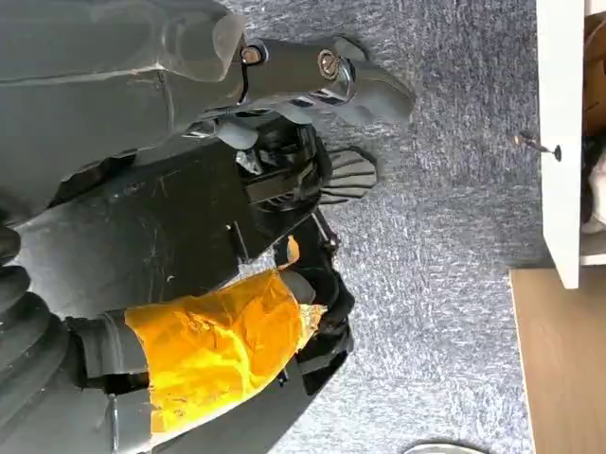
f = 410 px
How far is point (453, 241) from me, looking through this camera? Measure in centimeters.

75.6cm.

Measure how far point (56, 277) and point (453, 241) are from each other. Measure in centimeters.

68.3cm.

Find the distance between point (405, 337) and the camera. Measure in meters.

0.912m.

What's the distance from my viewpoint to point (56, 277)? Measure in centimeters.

20.8cm.

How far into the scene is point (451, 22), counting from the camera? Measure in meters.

0.578m.

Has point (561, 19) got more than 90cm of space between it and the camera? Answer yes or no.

No.

